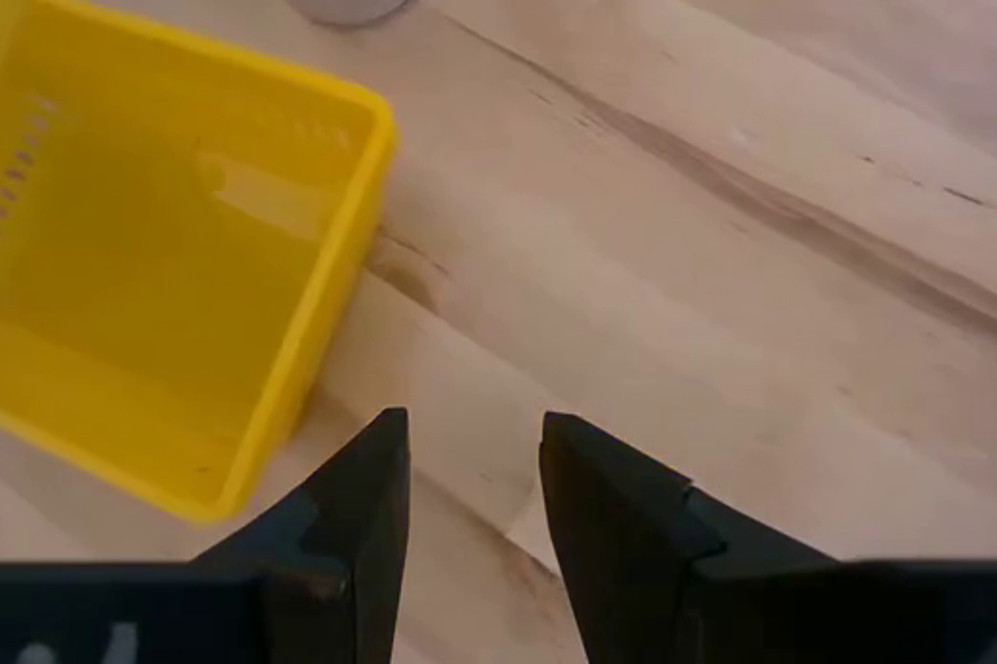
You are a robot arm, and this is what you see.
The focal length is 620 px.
Where do I need to move, side to side and up and down, to be pointing at the yellow basket at (146, 243) (inches)?
Answer: 4.4 left / 0.2 up
How far should the end effector advance along its axis to be level with the yellow basket at (146, 243) (inches)? Number only.
Answer: 5.0
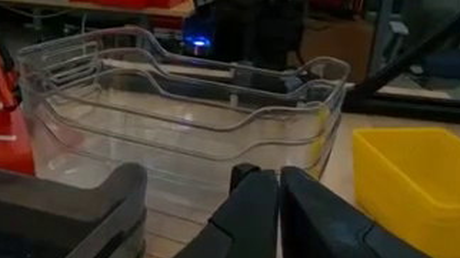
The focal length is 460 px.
Where do I need to move, side to side and up and down, to be pointing at the yellow basket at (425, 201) (inches)?
Answer: 5.4 right / 5.6 down
How far should the end effector advance along its axis to be level with the yellow basket (inches)? Number only.
Answer: 9.0
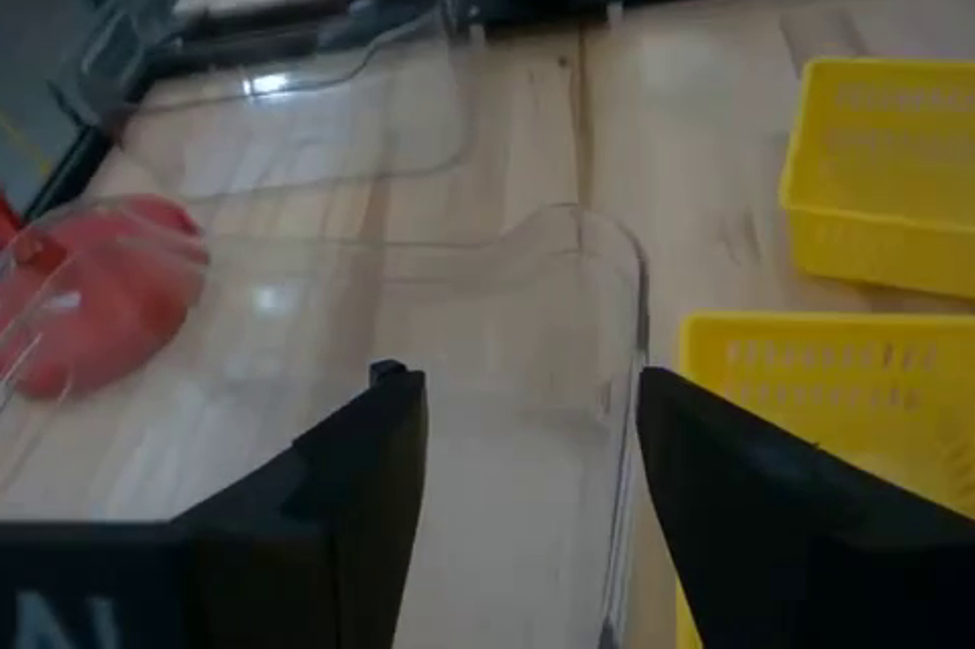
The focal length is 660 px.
How far should the end effector advance along its axis to be level with the yellow basket at (957, 173) (inches)? Number only.
Answer: 9.8
